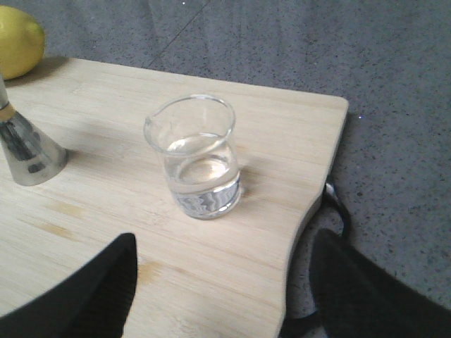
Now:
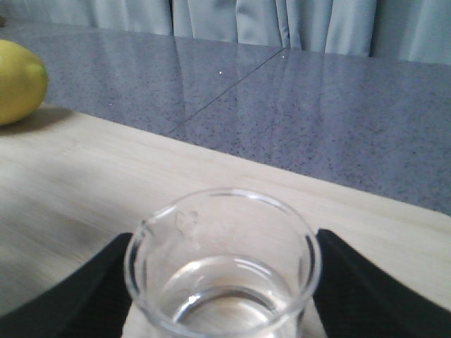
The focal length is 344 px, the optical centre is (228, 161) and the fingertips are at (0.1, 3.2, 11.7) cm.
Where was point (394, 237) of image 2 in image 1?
[305, 116]
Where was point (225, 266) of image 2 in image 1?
[197, 139]
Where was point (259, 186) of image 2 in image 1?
[220, 96]
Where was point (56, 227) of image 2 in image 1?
[90, 142]
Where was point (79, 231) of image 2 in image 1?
[104, 141]
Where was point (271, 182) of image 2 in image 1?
[228, 93]
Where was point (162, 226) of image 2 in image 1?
[159, 121]
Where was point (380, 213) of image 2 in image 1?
[298, 103]
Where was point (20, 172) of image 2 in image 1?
[46, 109]
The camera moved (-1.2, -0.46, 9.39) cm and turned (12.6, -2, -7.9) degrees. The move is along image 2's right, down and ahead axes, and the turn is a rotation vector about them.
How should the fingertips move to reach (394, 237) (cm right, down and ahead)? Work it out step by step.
Same point in image 1: (305, 116)
Lens distortion: small
With the camera's turn undone = (305, 116) rotated by (-12.6, 2, 7.9) degrees = (318, 204)
Parallax in x = 318 - 394 = -76 px
Pixels from centre = 318 - 228 = 90 px
Depth = (focal length * move right - pixels from centre * move ahead) / parallax = (344 * (-1.2) - 90 * 9.39) / (-76) = (-412.8 - 845.1) / (-76) = -1257.9 / (-76) = 16.6 cm
Right of the camera = (x - centre x) * depth / focal length = (394 - 228) * 16.6 / 344 = 8.0 cm
Down from the camera = (y - centre y) * depth / focal length = (237 - 161) * 16.6 / 344 = 3.7 cm
From the fingertips = (right, down, depth) - fingertips = (8.0, 3.7, 16.6) - (0.1, 3.2, 11.7) = (7.9, 0.5, 4.9) cm
Between the fingers? no
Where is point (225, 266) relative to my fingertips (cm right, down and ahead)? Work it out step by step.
Same point in image 1: (197, 139)
Lens distortion: small
With the camera's turn undone = (197, 139) rotated by (-12.6, 2, 7.9) degrees = (207, 212)
Parallax in y = 212 - 266 = -54 px
Pixels from centre = 212 - 161 = 51 px
Depth = (focal length * move down - pixels from centre * move ahead) / parallax = (344 * (-0.46) - 51 * 9.39) / (-54) = (-158.24 - 478.89) / (-54) = -637.13 / (-54) = 11.8 cm
Right of the camera = (x - centre x) * depth / focal length = (225 - 228) * 11.8 / 344 = -0.1 cm
Down from the camera = (y - centre y) * depth / focal length = (266 - 161) * 11.8 / 344 = 3.6 cm
From the fingertips = (right, down, depth) - fingertips = (-0.1, 3.6, 11.8) - (0.1, 3.2, 11.7) = (-0.2, 0.4, 0.1) cm
Between the fingers? yes
